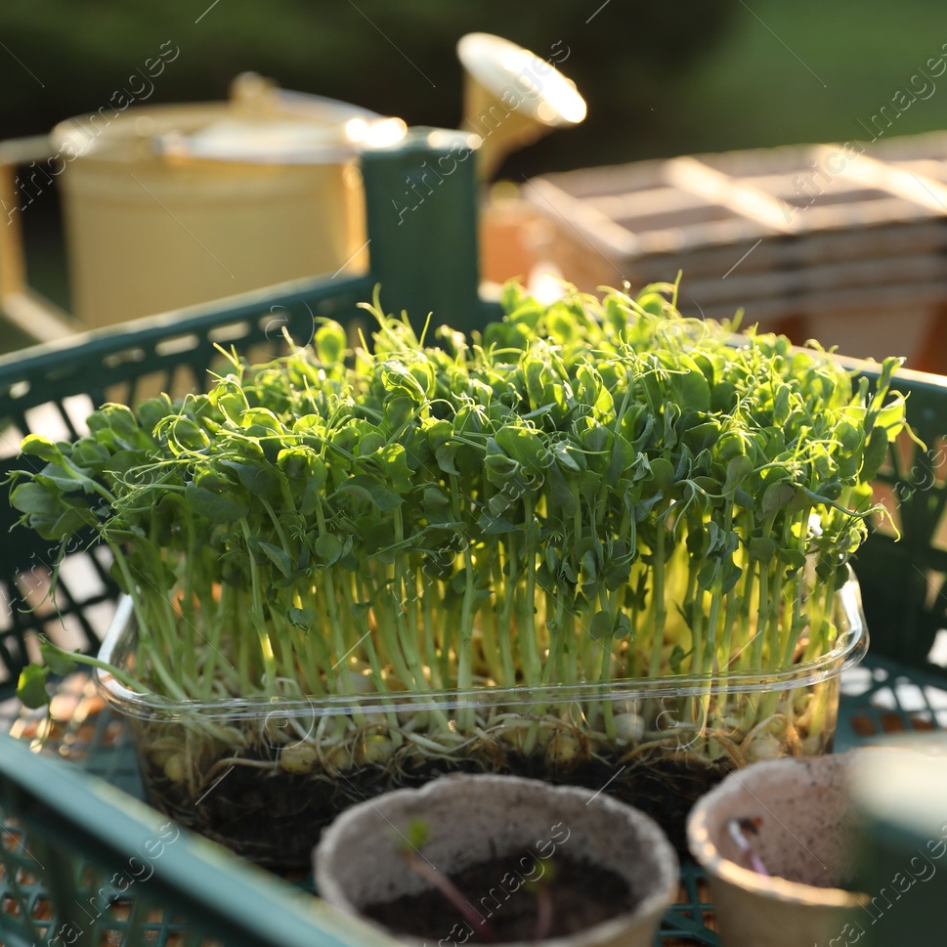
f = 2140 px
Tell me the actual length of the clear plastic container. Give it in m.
0.170 m

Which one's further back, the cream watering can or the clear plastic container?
the cream watering can

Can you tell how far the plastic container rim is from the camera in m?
0.514 m

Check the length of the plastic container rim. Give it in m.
0.182 m

